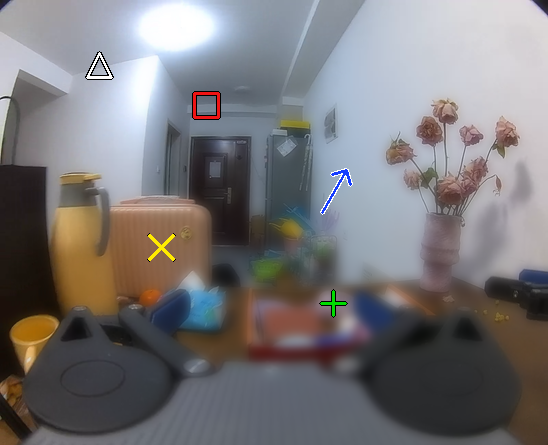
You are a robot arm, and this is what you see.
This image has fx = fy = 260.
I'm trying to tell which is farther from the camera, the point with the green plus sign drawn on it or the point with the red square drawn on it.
point with the red square drawn on it
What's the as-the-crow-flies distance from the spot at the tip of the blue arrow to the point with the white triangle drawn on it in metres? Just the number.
3.21
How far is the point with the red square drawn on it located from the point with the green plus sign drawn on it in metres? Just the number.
4.66
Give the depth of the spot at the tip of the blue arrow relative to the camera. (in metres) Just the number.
2.01
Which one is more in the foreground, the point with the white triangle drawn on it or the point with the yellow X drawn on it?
point with the yellow X drawn on it
